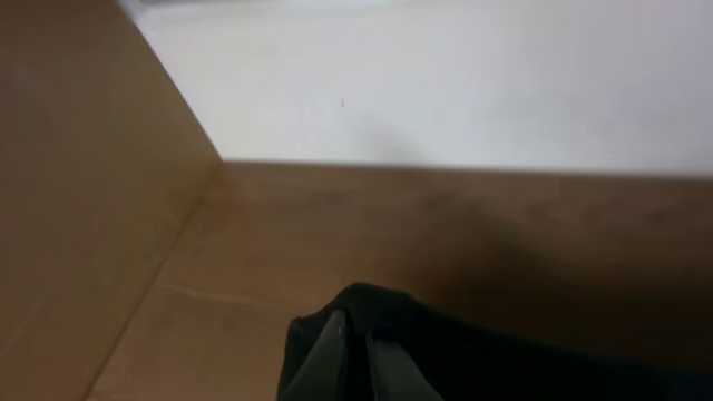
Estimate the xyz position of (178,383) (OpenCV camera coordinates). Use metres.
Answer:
(-0.294, 0.298, 0.585)

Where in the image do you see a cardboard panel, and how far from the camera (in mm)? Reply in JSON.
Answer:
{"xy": [78, 201], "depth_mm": 565}

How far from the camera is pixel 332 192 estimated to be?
30.78 inches

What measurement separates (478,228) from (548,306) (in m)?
0.173

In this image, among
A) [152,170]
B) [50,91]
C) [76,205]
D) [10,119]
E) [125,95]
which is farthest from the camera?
[152,170]

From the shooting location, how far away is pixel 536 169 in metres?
0.726

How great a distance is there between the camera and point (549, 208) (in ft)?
2.189

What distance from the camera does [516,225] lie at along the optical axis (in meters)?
0.659

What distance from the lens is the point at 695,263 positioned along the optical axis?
565 mm

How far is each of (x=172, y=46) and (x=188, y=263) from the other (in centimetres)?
41.4

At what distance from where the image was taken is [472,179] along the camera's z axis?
2.425 feet

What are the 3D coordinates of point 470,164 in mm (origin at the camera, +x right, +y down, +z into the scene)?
(231, -76, 749)

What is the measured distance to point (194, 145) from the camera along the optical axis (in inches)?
31.53

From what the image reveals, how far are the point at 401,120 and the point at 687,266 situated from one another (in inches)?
20.54

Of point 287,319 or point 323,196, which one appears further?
point 323,196

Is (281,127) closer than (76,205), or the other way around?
(76,205)

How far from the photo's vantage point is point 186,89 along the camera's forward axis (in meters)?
0.726

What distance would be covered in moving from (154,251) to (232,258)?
0.511ft
